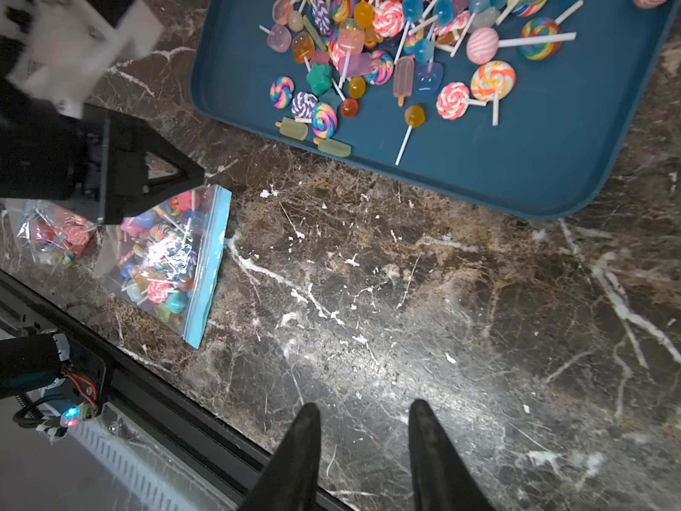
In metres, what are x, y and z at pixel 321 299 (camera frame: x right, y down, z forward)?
(-0.016, 0.037, 0.258)

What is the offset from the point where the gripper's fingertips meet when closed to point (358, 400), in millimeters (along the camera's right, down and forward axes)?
(8, 63, 146)

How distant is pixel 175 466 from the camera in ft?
1.05

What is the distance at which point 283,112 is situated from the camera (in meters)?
0.27

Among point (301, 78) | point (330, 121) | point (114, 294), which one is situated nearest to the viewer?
point (330, 121)

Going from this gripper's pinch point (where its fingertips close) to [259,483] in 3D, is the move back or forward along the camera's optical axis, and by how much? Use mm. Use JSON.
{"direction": "back", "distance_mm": 29}

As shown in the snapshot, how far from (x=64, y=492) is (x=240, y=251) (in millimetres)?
404

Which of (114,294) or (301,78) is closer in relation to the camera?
(301,78)

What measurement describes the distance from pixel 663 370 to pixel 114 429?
0.52 meters

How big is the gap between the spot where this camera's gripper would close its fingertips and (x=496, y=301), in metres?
0.15

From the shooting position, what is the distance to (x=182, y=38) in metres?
0.34

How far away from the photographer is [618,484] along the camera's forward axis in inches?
6.58

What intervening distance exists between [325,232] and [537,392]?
19.6cm

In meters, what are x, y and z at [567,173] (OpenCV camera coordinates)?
(0.151, -0.050, 0.178)

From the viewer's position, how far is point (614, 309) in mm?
170

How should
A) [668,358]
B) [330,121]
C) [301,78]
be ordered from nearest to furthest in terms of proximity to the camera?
[668,358] → [330,121] → [301,78]

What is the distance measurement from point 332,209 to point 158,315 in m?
0.24

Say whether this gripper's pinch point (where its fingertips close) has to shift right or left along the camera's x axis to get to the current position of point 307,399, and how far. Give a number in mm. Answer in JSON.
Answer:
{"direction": "left", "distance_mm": 37}

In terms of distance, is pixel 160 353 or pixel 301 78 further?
pixel 160 353

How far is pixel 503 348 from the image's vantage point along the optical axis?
196 mm

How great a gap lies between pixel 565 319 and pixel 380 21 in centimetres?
23.6

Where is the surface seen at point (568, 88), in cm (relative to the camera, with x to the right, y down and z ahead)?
(15.3, -10.4, 17.9)

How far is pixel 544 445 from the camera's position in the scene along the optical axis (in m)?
0.18

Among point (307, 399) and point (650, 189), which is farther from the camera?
point (307, 399)

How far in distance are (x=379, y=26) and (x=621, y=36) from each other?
0.517ft

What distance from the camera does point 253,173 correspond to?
293 millimetres

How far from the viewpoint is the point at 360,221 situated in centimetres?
24.4
